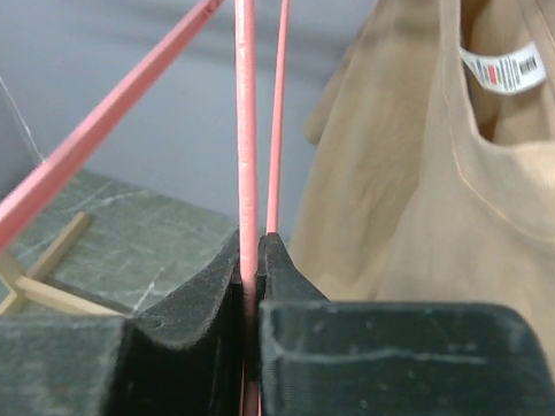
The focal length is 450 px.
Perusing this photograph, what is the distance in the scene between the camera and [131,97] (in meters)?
0.256

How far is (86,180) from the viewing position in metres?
0.740

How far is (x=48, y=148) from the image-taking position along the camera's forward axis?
763mm

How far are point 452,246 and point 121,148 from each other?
0.596 metres

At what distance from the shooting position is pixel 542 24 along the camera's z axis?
0.166 m

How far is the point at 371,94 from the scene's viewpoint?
352 mm

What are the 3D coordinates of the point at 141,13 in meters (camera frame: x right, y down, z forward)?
(-0.151, -0.217, 0.490)

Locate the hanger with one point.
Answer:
[245, 86]

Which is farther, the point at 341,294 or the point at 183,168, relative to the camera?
the point at 183,168

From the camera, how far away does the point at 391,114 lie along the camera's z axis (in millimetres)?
348

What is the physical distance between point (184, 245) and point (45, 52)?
324mm

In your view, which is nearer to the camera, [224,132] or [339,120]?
[339,120]

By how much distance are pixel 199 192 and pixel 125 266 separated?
0.152 meters

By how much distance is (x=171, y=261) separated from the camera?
25.41 inches

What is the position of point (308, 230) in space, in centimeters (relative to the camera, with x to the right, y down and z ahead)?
(3.3, 2.3, 48.0)

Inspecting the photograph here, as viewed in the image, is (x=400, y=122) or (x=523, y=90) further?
(x=400, y=122)

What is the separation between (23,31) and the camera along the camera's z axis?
0.574 m

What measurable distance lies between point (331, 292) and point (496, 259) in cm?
36.0
